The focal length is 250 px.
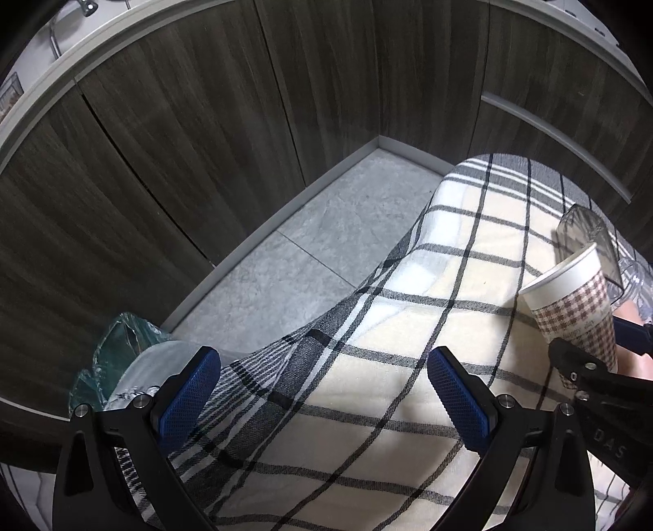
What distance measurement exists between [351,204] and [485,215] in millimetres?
699

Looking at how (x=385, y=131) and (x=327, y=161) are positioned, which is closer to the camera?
(x=327, y=161)

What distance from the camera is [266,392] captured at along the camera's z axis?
0.147 m

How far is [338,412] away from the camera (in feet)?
0.499

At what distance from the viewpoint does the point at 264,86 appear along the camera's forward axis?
46.3cm

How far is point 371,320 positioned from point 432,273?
6.5 cm

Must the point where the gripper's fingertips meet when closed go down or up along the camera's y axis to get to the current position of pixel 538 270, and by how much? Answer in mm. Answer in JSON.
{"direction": "up", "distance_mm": 41}

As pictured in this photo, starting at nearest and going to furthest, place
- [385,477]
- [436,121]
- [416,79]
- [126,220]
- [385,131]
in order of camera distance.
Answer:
[385,477]
[126,220]
[416,79]
[436,121]
[385,131]

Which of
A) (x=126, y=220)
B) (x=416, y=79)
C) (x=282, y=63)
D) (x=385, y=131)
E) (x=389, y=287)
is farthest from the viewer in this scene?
(x=385, y=131)

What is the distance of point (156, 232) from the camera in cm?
49.1

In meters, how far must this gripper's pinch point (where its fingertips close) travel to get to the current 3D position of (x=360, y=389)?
0.056

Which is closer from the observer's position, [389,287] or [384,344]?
[384,344]

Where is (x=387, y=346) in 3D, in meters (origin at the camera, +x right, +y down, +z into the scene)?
(0.045, 0.049, 0.170)

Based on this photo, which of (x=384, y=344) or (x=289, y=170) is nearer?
(x=384, y=344)

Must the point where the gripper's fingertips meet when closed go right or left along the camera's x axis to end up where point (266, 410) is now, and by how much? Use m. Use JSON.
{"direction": "left", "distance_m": 0.035}

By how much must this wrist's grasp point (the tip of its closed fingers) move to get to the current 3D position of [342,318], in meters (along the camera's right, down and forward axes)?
(0.014, -0.004, 0.052)

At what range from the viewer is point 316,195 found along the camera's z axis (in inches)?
36.12

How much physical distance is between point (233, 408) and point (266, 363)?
0.147 ft

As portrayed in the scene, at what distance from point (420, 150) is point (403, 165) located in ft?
0.373

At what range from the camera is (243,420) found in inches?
5.16

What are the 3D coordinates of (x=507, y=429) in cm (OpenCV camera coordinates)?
(5.6, 4.6, 5.0)

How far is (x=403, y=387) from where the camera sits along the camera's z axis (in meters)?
0.154

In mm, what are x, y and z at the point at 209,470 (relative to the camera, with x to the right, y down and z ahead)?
(-67, 113, 102)

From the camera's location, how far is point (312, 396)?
0.159 meters

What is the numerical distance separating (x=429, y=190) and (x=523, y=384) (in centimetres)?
88.0

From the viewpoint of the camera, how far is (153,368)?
0.142 metres

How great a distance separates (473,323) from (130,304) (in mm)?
725
